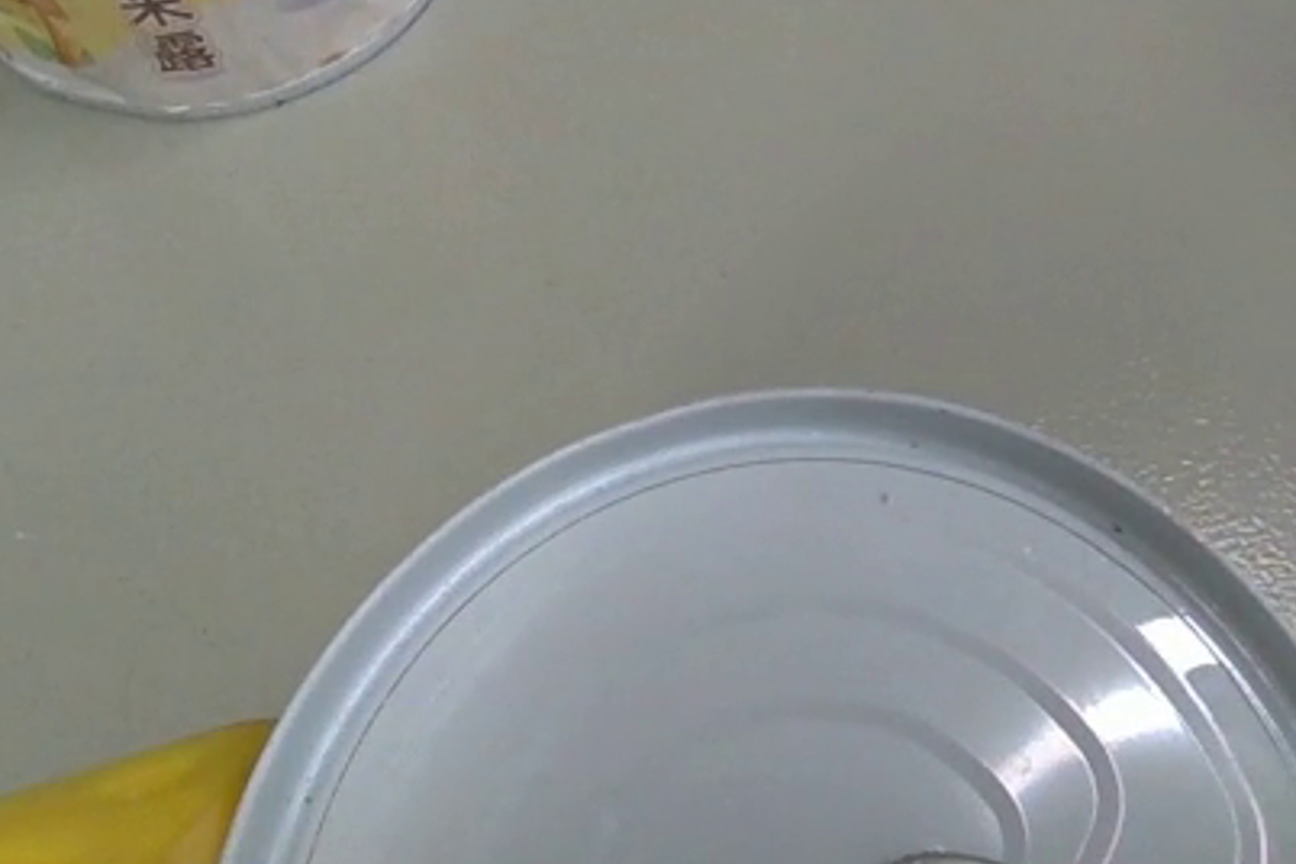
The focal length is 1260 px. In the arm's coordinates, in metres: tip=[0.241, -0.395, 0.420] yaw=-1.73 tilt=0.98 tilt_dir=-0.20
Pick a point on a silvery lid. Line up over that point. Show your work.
Silvery lid: pixel (756, 656)
Going straight down, the gripper lands at: (821, 780)
Error right in the image ~ -0.005 m
Error up in the image ~ 0.005 m
Image right, in the arm's axes = (cos(yaw), sin(yaw)) = (cos(-1.73), sin(-1.73)) = (-0.159, -0.987)
Image up, in the arm's axes = (-sin(yaw), cos(yaw)) = (0.987, -0.159)
Move = error right * image right + error up * image up = -0.005 * (-0.159, -0.987) + 0.005 * (0.987, -0.159) = (0.006, 0.004) m
New position = tip + move = (0.241, -0.395) + (0.006, 0.004) = (0.247, -0.391) m
Length of the move = sqrt(0.006**2 + 0.004**2) = 0.007 m
Already lined up (within 0.02 m)? 0.007 < 0.02, so yes
